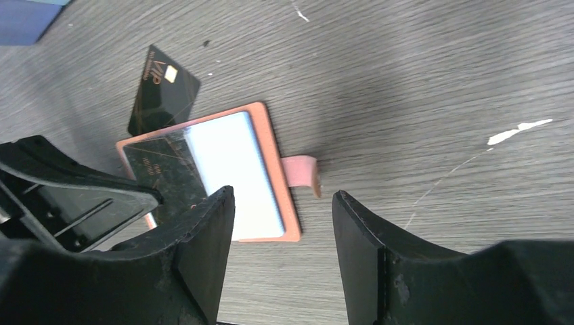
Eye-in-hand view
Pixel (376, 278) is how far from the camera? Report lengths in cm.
Roughly 7.6cm.
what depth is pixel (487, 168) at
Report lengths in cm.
15.6cm from the camera.
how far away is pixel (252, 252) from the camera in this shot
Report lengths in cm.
Around 24.6cm.
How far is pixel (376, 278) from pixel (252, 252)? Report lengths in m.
0.183m
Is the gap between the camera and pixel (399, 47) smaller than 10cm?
no
